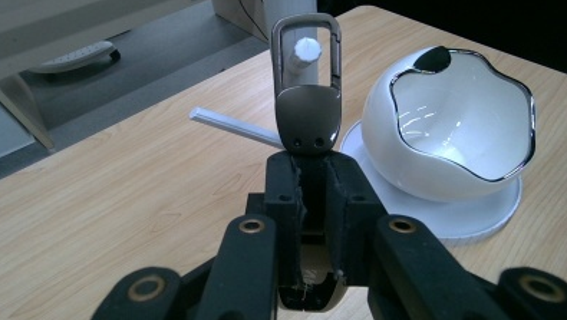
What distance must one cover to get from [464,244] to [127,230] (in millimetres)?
310

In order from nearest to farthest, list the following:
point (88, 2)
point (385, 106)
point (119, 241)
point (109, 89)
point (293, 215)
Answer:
1. point (293, 215)
2. point (385, 106)
3. point (119, 241)
4. point (88, 2)
5. point (109, 89)

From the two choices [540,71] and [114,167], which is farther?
[540,71]

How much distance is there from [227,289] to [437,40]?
1.774 ft

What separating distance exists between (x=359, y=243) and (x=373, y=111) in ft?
0.628

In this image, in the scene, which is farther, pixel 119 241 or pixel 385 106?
pixel 119 241

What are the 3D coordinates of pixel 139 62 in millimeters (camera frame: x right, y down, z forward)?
(-796, -541, 1704)

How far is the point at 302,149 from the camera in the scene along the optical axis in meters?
0.113

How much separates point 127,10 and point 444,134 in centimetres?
132.2

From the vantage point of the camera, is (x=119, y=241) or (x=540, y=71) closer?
(x=119, y=241)

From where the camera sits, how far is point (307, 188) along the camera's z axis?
107mm

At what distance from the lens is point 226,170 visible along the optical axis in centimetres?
34.5

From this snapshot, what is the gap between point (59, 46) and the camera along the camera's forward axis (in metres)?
1.147

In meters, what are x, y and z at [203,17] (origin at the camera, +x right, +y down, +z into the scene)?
(-0.523, -0.923, 2.006)

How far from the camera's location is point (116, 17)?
1.212 m

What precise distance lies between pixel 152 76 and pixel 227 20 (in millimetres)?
652

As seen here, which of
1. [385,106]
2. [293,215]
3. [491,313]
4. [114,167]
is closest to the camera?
[491,313]

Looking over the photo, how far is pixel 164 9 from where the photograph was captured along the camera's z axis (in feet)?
4.265

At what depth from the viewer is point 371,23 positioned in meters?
0.540

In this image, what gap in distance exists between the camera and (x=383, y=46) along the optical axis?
0.486 meters

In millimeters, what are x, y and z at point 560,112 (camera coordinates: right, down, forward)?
(319, -54, 362)

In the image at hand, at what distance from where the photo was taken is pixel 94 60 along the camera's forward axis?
167.5 centimetres
